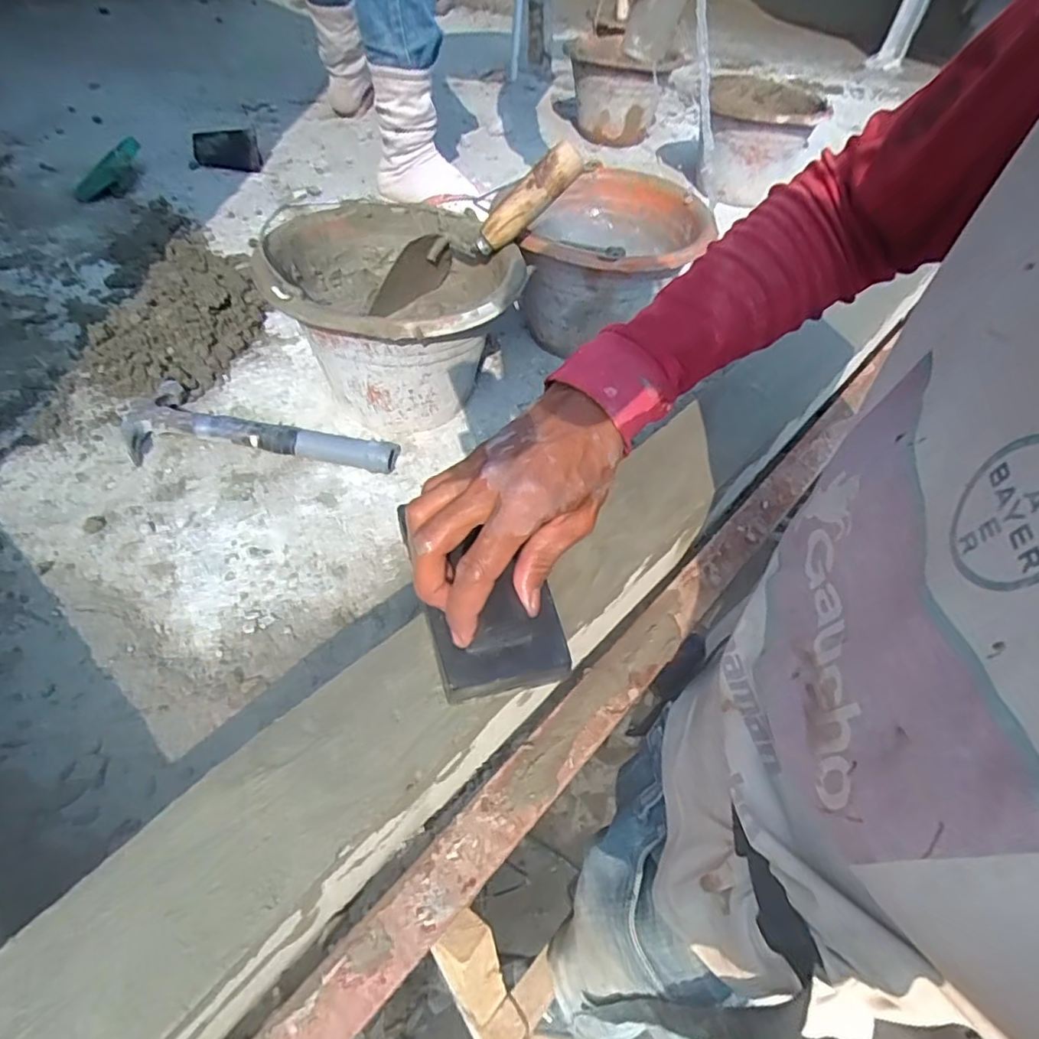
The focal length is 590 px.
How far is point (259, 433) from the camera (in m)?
0.59
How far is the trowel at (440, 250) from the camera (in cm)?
61.6
